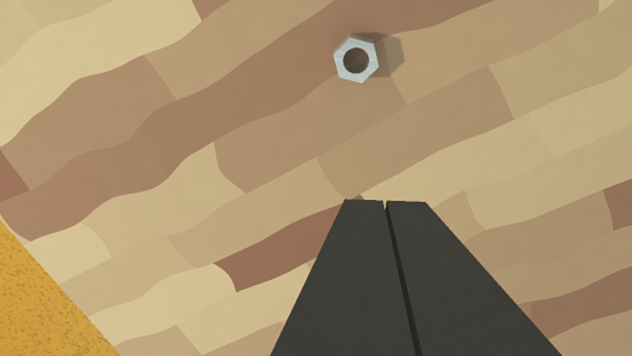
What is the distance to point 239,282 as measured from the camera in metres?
0.275

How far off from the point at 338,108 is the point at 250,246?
3.21 inches

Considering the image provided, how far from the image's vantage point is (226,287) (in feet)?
0.909

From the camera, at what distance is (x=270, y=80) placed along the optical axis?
23.0 centimetres

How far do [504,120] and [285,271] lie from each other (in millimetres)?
123

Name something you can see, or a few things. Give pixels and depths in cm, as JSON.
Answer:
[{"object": "nut", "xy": [360, 71], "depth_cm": 21.9}]

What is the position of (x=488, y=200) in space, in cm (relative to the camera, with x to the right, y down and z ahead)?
(7.7, 1.0, 24.7)

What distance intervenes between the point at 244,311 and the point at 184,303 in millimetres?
31

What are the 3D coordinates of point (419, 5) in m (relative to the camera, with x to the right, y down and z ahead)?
(0.040, -0.066, 0.213)

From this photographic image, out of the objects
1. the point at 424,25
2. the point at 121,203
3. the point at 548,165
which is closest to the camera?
the point at 424,25

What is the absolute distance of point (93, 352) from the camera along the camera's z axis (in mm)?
1262

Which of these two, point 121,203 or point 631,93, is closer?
point 631,93

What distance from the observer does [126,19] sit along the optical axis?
223mm

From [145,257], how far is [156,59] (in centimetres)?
10.0

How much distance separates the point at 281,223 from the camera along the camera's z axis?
25.9cm

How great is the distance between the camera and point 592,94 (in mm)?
224

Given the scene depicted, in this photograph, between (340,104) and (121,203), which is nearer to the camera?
(340,104)

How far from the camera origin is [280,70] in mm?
228
